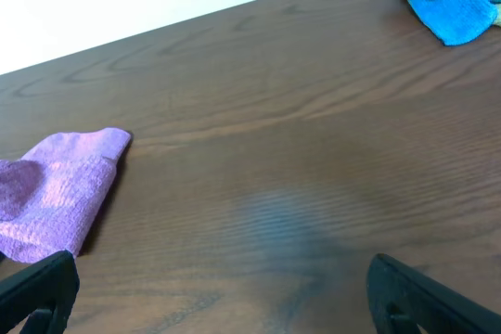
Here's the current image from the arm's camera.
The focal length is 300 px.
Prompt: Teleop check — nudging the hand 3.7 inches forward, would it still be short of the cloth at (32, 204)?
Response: yep

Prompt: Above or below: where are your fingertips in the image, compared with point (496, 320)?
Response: In the image, the fingertips are above point (496, 320).

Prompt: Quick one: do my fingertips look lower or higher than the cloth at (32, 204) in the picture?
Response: In the picture, the fingertips appear lower than the cloth at (32, 204).

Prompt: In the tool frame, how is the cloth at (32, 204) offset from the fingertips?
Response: Measured from the fingertips in the tool frame, the cloth at (32, 204) lies 8.0 inches to the left, 4.0 inches down and 8.1 inches forward.

